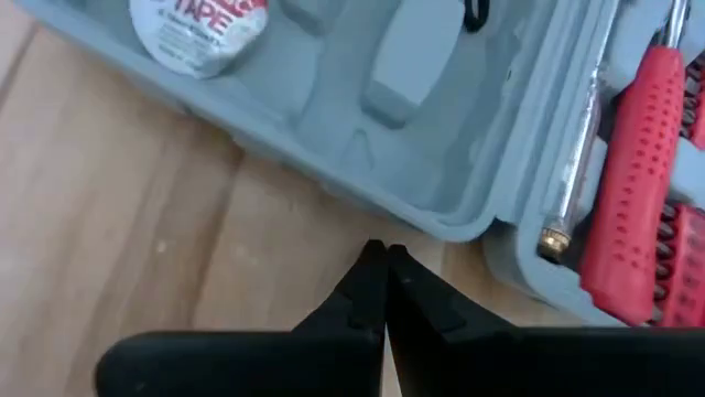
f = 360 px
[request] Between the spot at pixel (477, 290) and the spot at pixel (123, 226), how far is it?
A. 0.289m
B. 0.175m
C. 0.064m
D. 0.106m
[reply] D.
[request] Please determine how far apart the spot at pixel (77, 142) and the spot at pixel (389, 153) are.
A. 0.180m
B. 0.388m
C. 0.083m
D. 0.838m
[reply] C.
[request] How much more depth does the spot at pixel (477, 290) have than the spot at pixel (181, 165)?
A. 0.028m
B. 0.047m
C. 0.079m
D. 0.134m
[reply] A.
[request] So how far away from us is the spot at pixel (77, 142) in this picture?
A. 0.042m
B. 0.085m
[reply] B.
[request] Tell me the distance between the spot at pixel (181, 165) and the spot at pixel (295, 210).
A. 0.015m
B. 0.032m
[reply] B.
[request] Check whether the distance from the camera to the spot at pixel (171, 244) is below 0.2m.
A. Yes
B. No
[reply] A.
